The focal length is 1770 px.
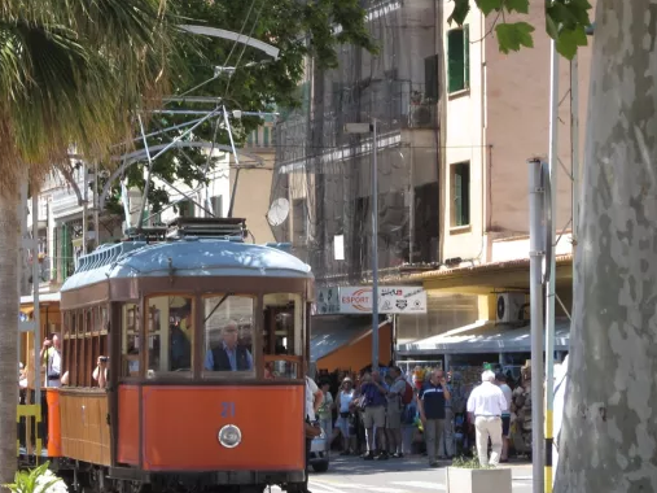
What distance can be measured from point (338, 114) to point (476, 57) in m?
7.06

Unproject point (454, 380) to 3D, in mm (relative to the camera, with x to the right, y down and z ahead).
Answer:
(2634, 2816, 37230)

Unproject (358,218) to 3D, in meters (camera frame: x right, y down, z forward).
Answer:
(0.76, -0.71, 45.46)

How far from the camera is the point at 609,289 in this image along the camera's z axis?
286 inches

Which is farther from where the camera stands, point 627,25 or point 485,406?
point 485,406

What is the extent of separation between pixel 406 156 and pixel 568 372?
116ft

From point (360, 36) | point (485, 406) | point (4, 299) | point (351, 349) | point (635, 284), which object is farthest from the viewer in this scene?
point (351, 349)

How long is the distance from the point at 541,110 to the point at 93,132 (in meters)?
26.5

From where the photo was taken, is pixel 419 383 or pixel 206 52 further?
pixel 419 383

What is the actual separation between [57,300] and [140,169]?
17.0 feet

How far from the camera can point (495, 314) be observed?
39.0 metres

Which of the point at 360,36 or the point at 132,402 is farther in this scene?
the point at 360,36

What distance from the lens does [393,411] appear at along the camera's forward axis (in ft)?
114

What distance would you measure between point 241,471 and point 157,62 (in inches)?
244

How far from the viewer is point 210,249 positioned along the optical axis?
67.4 ft

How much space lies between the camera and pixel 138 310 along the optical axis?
67.0ft

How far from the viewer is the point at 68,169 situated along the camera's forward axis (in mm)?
17398

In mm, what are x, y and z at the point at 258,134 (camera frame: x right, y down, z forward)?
(-2141, -3425, 54117)

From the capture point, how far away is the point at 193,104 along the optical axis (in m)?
31.1

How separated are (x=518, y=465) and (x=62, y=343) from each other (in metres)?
10.8

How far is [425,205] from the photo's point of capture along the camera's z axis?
42740mm

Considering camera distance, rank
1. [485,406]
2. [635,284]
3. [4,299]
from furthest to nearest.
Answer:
1. [485,406]
2. [4,299]
3. [635,284]

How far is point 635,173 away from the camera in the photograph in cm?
726
